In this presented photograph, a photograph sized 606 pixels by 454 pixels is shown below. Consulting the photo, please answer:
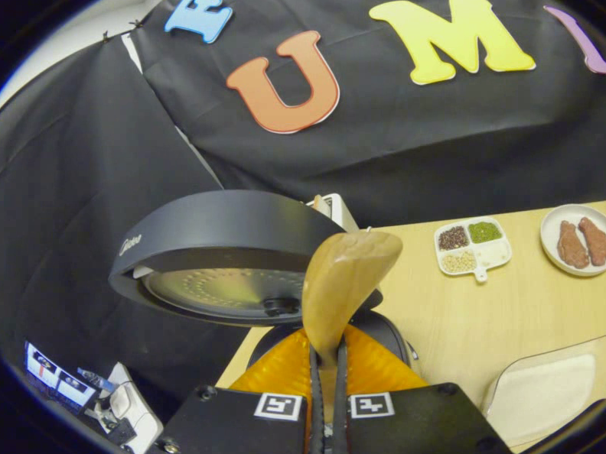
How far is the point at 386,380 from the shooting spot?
0.08m

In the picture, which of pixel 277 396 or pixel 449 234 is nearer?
pixel 277 396

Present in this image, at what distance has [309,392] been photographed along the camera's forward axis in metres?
0.07

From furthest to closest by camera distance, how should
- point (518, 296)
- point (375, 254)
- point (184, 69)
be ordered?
point (184, 69)
point (518, 296)
point (375, 254)

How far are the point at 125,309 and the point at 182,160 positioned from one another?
75.1 cm

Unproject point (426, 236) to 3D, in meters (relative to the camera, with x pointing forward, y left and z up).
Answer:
(0.571, -0.311, -0.027)

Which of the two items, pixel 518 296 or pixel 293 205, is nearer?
pixel 293 205

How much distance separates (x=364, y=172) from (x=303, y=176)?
0.20 meters

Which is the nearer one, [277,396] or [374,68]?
[277,396]

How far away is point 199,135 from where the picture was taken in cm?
80.4

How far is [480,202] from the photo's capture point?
60.6 centimetres

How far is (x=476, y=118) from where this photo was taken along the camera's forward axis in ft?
1.53

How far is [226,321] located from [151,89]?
0.98m

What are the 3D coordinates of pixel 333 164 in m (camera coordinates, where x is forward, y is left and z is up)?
(0.715, -0.088, 0.211)

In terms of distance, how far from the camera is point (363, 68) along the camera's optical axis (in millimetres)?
510

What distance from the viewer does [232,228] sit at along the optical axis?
0.12 m

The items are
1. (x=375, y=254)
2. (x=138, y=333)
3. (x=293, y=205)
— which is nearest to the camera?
(x=375, y=254)

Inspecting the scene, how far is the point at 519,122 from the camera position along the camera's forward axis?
0.40 meters

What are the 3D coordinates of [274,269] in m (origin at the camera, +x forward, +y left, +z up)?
(0.126, 0.015, -0.025)

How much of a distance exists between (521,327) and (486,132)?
0.54 metres

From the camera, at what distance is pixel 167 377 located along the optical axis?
804mm

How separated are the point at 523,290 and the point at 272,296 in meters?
0.45

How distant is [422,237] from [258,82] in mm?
702
